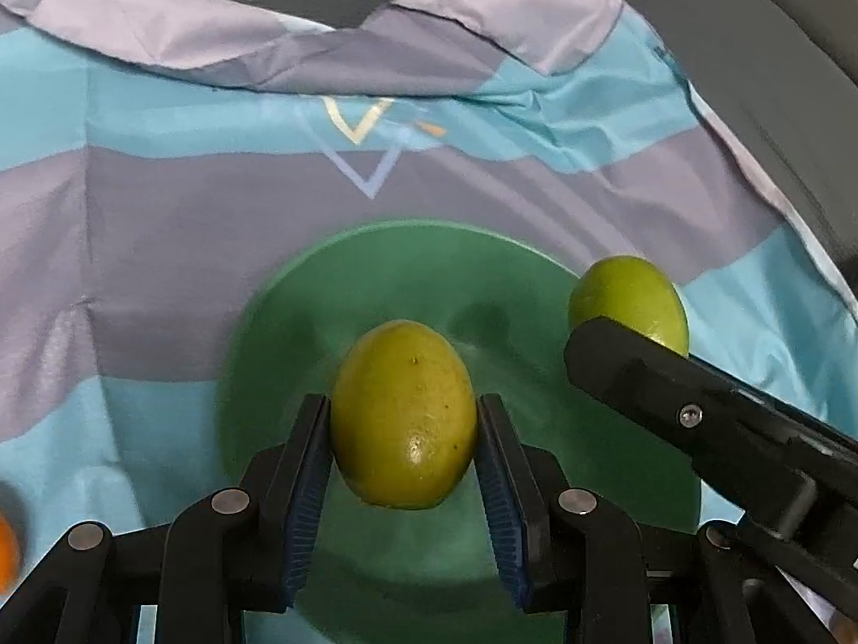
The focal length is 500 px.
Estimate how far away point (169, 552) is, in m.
0.062
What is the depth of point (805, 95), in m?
0.481
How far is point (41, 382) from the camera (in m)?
0.184
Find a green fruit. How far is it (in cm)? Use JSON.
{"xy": [401, 390], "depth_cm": 10.3}
